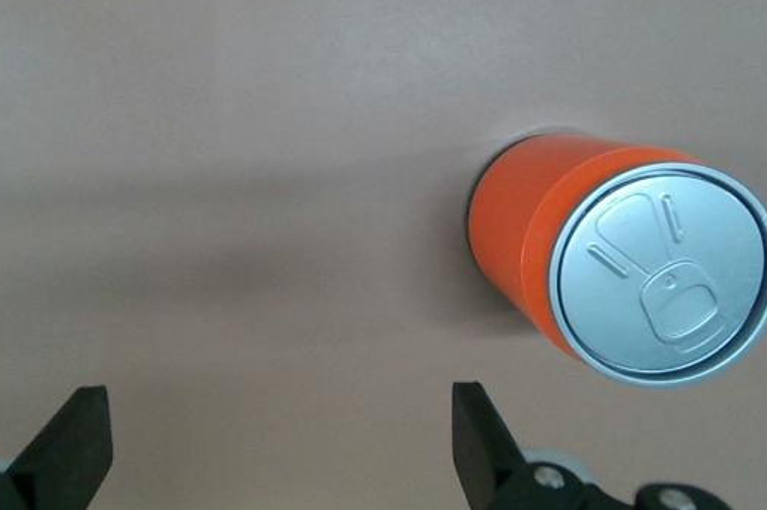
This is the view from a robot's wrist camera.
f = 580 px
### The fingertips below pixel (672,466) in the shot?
no

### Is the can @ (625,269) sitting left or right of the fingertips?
right

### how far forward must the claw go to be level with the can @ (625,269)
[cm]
24.4 centimetres

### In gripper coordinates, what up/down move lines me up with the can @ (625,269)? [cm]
3.2 centimetres down

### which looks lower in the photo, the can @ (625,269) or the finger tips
the finger tips

